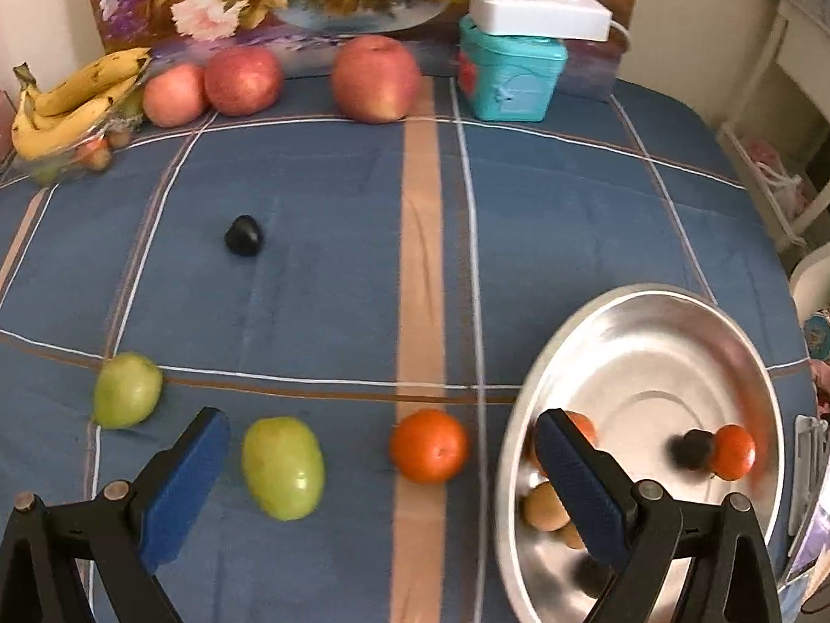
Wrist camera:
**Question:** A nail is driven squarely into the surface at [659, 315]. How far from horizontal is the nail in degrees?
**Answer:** about 33 deg

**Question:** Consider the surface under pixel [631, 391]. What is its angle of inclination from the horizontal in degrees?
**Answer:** about 5 deg

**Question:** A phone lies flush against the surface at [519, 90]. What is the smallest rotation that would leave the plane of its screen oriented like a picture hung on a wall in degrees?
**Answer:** about 0 deg

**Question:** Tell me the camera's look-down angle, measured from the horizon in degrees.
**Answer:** about 66 deg

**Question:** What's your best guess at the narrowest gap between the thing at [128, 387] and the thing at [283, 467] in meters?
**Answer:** about 0.068 metres

